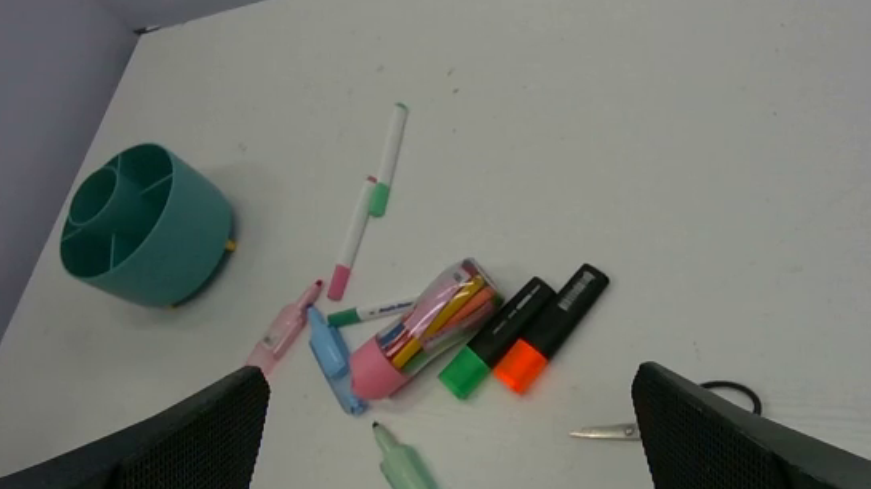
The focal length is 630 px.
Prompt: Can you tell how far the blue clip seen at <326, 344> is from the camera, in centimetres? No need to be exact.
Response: 52

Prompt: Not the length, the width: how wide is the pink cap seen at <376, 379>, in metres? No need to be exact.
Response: 0.03

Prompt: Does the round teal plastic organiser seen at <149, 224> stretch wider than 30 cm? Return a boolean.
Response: False

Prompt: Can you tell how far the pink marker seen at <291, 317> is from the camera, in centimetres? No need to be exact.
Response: 55

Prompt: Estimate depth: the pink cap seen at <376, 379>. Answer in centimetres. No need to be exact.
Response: 46

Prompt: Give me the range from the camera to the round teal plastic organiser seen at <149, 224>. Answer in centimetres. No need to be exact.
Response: 59

